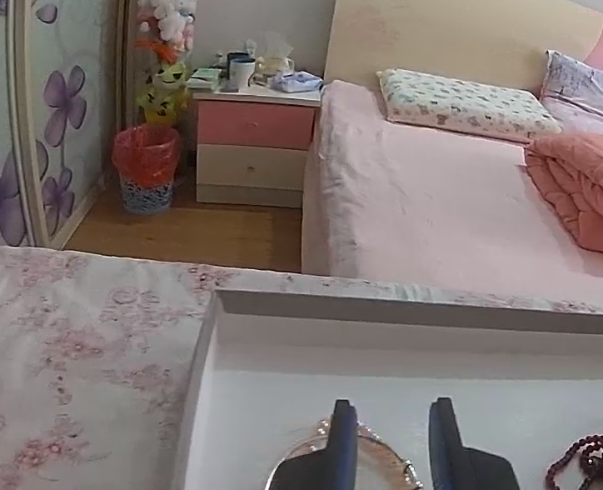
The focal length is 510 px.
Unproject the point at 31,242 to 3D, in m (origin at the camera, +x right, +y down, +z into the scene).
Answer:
(-0.892, -0.025, 1.512)

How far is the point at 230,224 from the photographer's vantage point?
1.912m

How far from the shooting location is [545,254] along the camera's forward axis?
3.471 ft

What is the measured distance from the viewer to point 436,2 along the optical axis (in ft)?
6.206

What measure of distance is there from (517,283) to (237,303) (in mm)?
814

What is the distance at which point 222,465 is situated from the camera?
0.213m

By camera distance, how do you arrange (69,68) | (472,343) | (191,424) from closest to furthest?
1. (191,424)
2. (472,343)
3. (69,68)

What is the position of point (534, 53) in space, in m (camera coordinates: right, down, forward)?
(0.971, -0.858, 1.952)

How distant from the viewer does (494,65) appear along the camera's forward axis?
78.40 inches

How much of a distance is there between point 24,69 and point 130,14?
2.635 feet

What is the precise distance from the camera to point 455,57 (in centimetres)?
199.0

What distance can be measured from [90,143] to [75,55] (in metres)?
0.390

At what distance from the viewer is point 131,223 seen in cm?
187.3

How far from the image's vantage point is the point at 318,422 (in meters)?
0.239

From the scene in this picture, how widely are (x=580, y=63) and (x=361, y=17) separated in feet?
3.114

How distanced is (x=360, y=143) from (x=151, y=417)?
4.398 ft

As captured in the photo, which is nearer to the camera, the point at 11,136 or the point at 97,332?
the point at 97,332

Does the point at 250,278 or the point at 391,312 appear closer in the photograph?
the point at 391,312

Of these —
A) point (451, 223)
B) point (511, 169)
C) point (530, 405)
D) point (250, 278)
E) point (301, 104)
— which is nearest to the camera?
point (530, 405)

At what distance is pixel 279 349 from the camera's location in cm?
27.5

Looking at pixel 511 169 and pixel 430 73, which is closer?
pixel 511 169

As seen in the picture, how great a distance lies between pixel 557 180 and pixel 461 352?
120.9 centimetres

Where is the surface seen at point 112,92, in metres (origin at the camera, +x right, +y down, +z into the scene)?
(-0.831, -0.658, 2.047)
